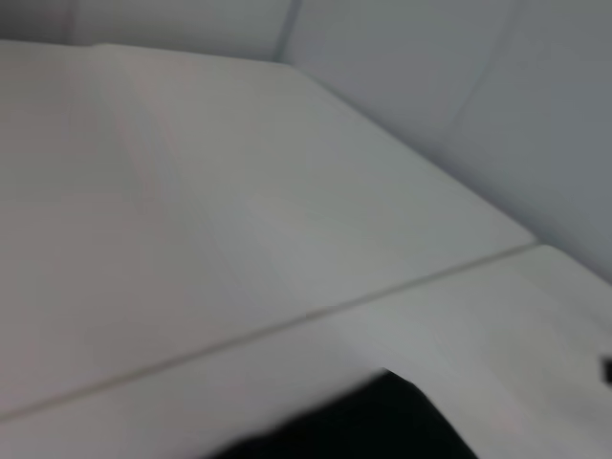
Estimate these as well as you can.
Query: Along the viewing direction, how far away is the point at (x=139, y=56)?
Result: 85.6 cm.
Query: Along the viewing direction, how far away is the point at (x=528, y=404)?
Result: 49.6 cm.
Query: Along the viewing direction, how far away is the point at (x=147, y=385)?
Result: 37.0 cm.
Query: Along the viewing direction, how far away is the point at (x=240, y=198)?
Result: 61.5 cm.
